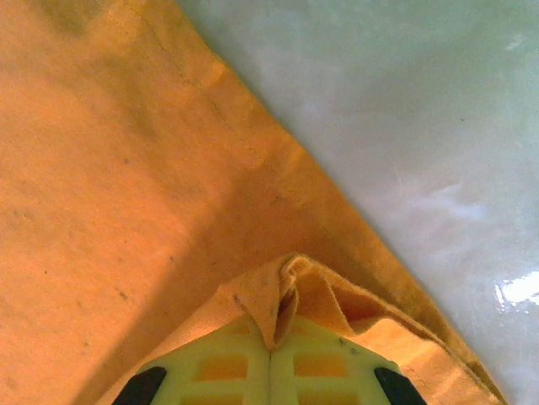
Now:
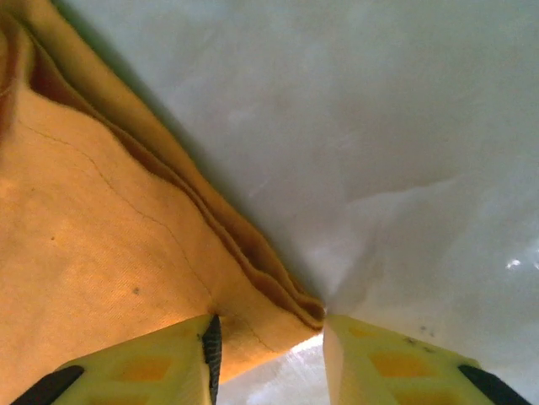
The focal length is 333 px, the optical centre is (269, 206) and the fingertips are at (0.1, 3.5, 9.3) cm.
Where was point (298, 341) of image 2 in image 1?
out of view
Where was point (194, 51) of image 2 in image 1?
[451, 235]
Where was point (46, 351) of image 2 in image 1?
out of view
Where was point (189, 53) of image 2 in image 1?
[446, 236]
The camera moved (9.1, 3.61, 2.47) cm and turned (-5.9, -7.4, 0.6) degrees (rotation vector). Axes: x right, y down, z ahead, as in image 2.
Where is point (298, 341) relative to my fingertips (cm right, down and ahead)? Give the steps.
In image 1: out of view, so can't triangulate
Depth ≈ 9.3 cm
Right of the camera = (x − centre x) × depth ÷ focal length = (298 − 269) × 9.3 ÷ 333 = 0.8 cm
Down from the camera = (y − centre y) × depth ÷ focal length = (341 − 206) × 9.3 ÷ 333 = 3.8 cm
Offset = (right, down, depth) − fingertips = (0.8, 3.8, 9.3) − (0.1, 3.5, 9.3) = (0.7, 0.3, 0.0) cm
Between the fingers? yes
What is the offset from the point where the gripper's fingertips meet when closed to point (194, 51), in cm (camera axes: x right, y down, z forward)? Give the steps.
In image 1: (451, 235)
Lens distortion: small
With the camera's turn undone = (451, 235) rotated by (5.9, 7.4, -0.6) degrees = (511, 199)
Parallax in x = 511 − 194 = 317 px
Pixels from centre = 511 − 269 = 242 px
Depth = (focal length × move right − pixels from centre × move ahead) ÷ parallax = (333 × 9.1 − 242 × 2.47) ÷ 317 = (3030.3 − 597.74) ÷ 317 = 2432.56 ÷ 317 = 7.7 cm
Right of the camera = (x − centre x) × depth ÷ focal length = (194 − 269) × 7.7 ÷ 333 = -1.7 cm
Down from the camera = (y − centre y) × depth ÷ focal length = (51 − 206) × 7.7 ÷ 333 = -3.6 cm
Offset = (right, down, depth) − fingertips = (-1.7, -3.6, 7.7) − (0.1, 3.5, 9.3) = (-1.8, -7.1, -1.6) cm
Between the fingers? no
